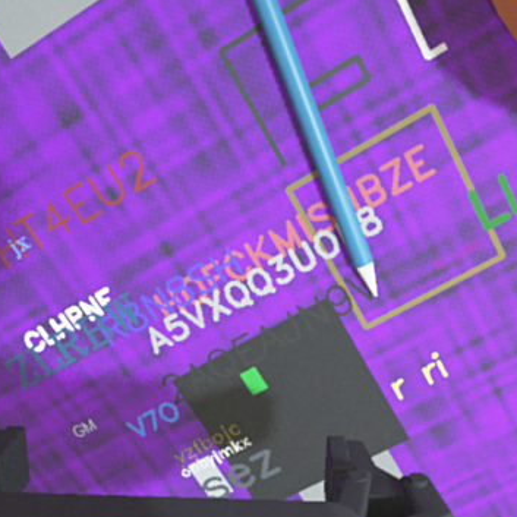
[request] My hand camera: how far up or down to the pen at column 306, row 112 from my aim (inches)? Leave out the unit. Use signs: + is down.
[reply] -3.8
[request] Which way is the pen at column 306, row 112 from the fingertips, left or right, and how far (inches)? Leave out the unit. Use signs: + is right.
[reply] +1.5
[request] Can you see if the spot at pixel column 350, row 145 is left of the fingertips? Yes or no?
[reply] No
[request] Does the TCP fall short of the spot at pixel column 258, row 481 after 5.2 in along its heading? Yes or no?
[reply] No
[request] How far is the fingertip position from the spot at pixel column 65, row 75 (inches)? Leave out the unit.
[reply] 5.2
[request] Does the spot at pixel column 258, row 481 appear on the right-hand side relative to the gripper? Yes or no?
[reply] Yes
